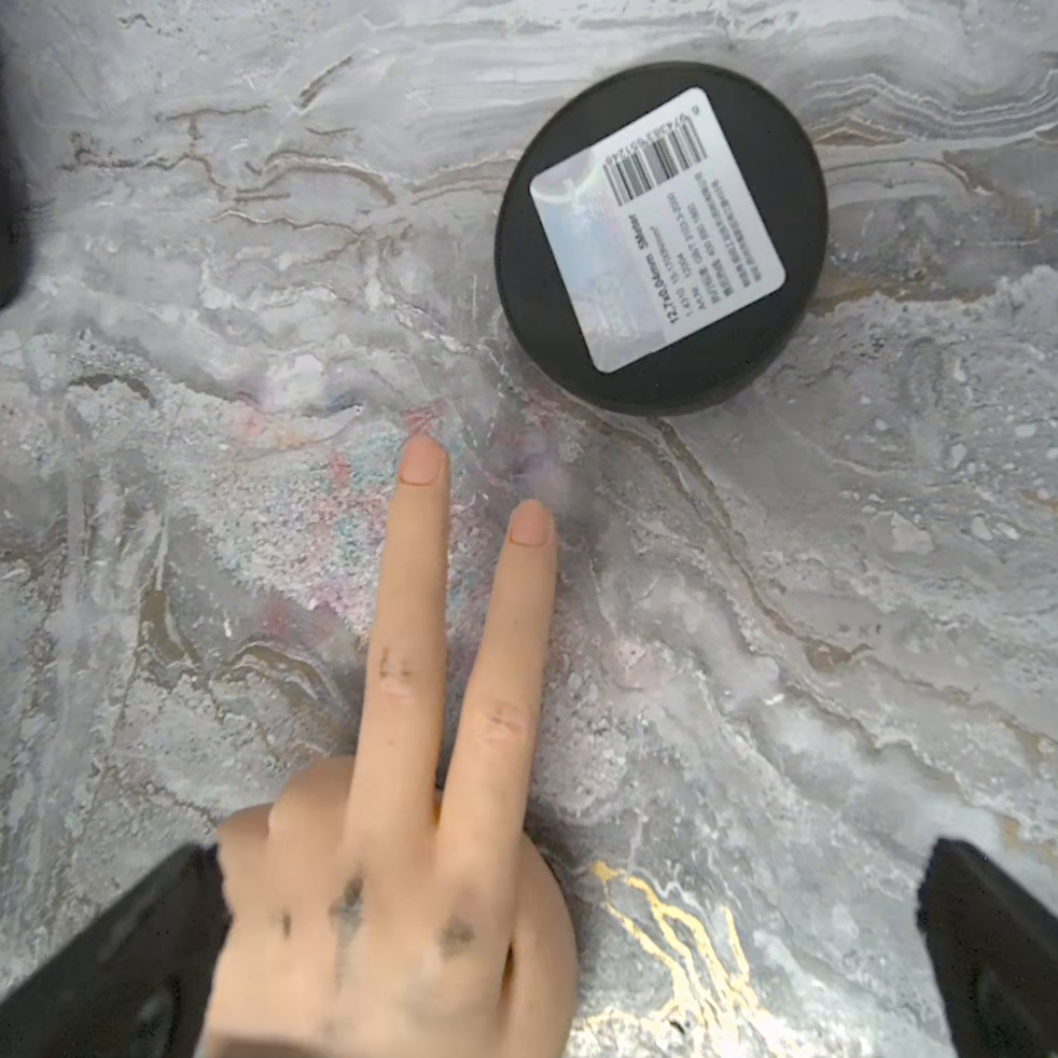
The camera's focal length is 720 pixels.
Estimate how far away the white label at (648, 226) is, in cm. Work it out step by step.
Real size ≈ 5.4 cm
Edge pixels: (608, 137), (696, 331)
Size in the image = sqrt((696 - 608)^2 + (331 - 137)^2) = 213 px
Depth = focal length * real size / size in the image = 720 * 5.4 / 213 = 18.3 cm
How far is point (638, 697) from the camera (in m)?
0.19
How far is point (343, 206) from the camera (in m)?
0.23
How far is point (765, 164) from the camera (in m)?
0.18
